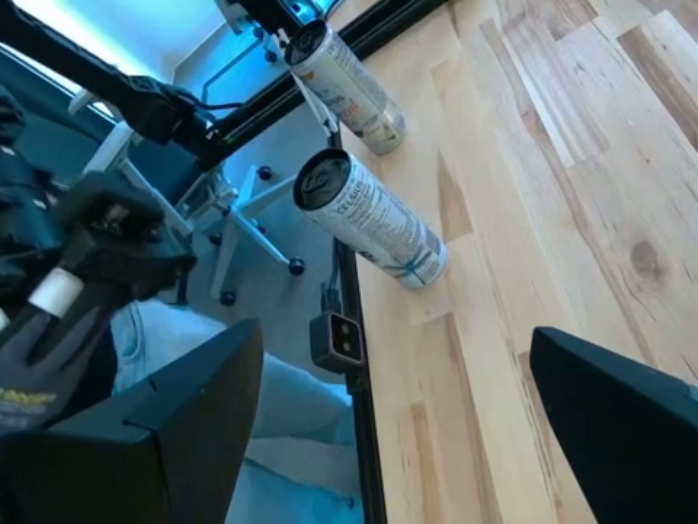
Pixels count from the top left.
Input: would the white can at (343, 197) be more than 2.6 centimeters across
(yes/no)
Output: Yes.
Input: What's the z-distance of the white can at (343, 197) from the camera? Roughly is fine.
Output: Its depth is about 34 centimeters.
